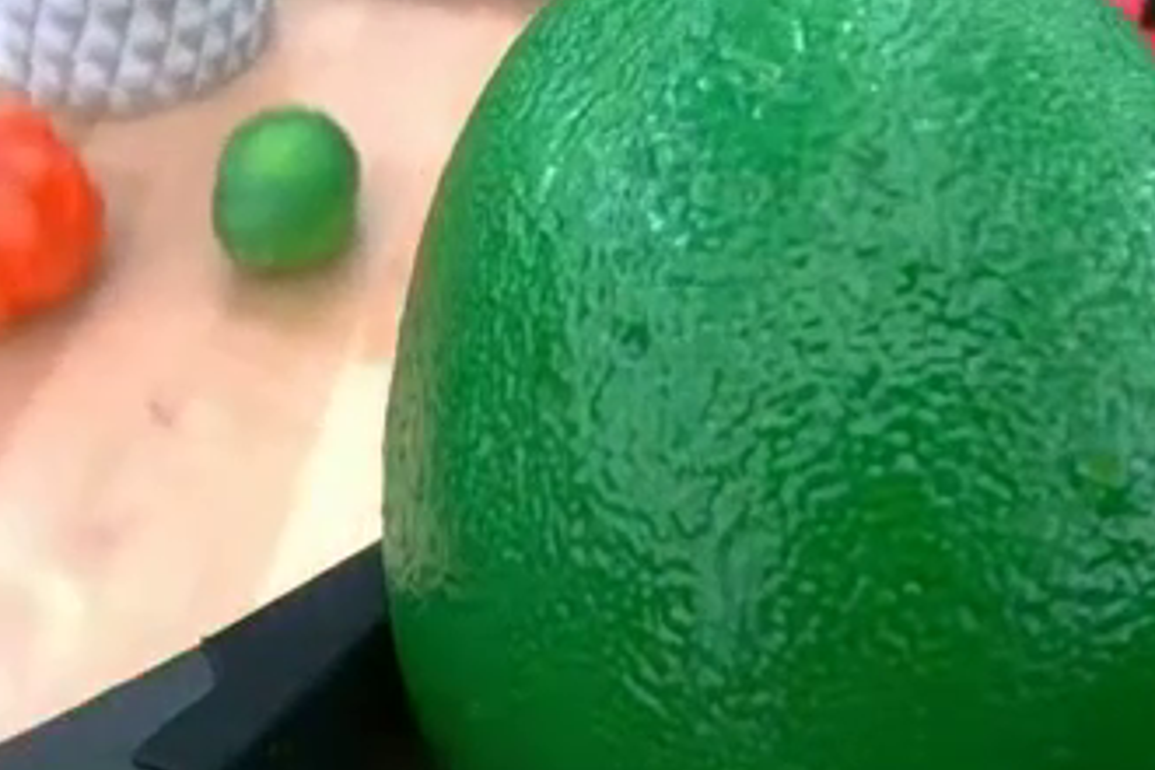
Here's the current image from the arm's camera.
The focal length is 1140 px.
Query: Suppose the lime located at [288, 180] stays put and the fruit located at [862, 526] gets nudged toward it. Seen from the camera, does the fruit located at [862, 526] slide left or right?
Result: Left
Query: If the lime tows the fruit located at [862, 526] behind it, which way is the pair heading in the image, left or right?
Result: Left
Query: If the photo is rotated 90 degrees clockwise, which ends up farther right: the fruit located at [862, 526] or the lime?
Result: The lime
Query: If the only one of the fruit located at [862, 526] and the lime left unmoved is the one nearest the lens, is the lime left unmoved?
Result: No
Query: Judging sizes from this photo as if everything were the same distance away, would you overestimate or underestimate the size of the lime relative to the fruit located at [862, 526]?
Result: Underestimate
